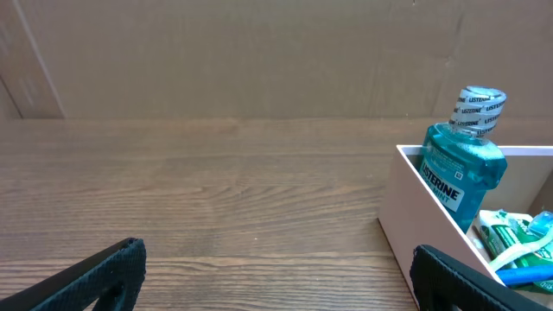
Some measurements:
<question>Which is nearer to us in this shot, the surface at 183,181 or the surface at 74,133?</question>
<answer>the surface at 183,181</answer>
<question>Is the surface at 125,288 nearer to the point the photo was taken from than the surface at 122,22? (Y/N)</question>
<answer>Y</answer>
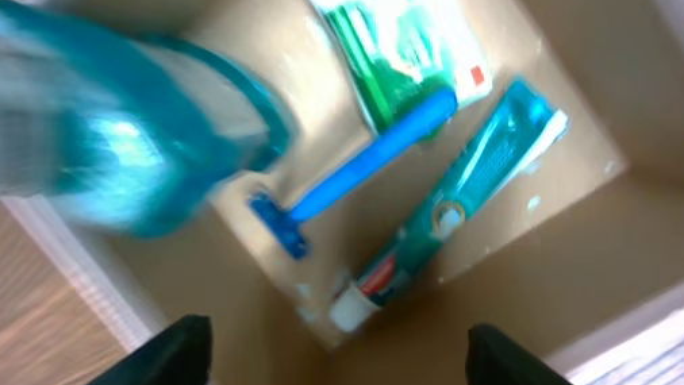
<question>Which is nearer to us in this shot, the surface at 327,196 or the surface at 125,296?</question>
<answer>the surface at 125,296</answer>
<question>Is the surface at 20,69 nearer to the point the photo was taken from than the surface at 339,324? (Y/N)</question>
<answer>Y</answer>
